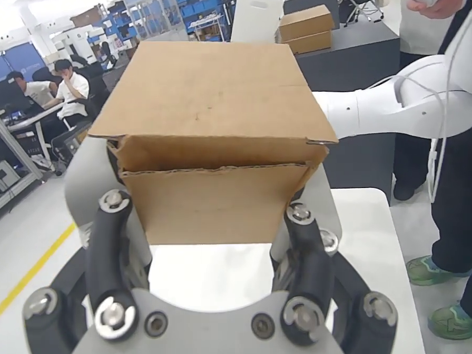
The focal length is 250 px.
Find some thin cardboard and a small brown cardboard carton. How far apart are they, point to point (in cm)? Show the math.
Thin cardboard: pixel (317, 19), depth ≈ 100.5 cm
Small brown cardboard carton: pixel (214, 133), depth ≈ 8.5 cm
Offset across the image ≈ 68.1 cm
Depth offset = 100.5 − 8.5 = 92.0 cm
Straight-line distance = √(offset across the image² + depth offset²) = √(68.1² + 92.0²) = 114.5 cm
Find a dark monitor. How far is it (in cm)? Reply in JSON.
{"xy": [6, 96], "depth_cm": 261.0}
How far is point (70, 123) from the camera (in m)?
3.14
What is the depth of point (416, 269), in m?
1.01
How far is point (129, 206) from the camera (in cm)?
9.0
